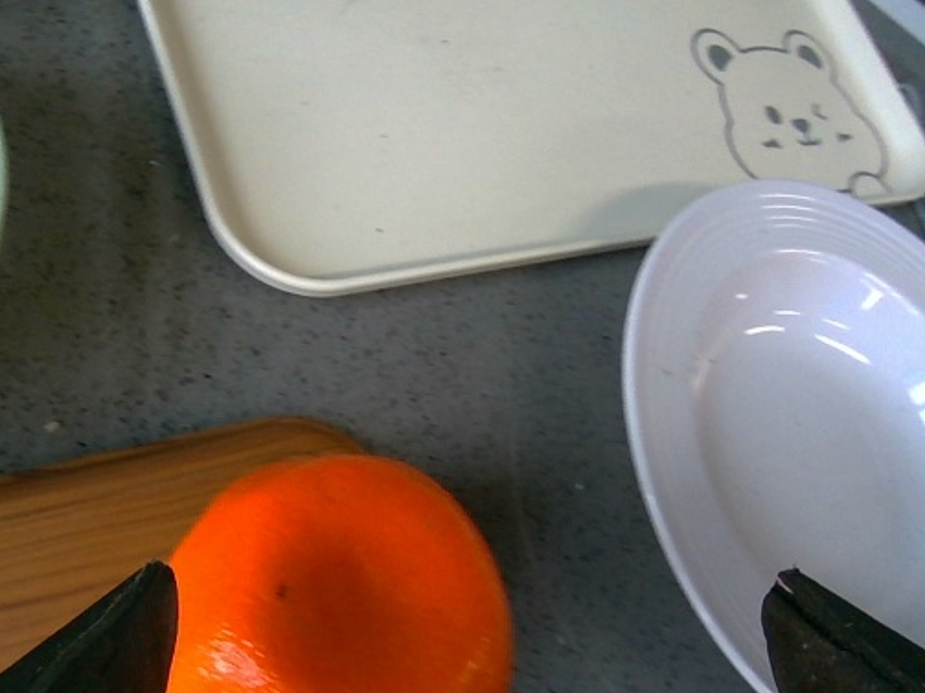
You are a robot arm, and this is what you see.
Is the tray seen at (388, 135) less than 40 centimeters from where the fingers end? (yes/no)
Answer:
Yes
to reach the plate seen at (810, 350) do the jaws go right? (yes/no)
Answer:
Yes
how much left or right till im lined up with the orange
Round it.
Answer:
Left 2 centimeters
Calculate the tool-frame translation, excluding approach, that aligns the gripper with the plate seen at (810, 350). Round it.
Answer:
Right 16 centimeters, down 5 centimeters
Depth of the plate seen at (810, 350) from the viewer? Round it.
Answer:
About 30 centimeters
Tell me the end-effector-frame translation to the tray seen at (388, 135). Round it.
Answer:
Left 1 centimeter, up 3 centimeters, forward 21 centimeters
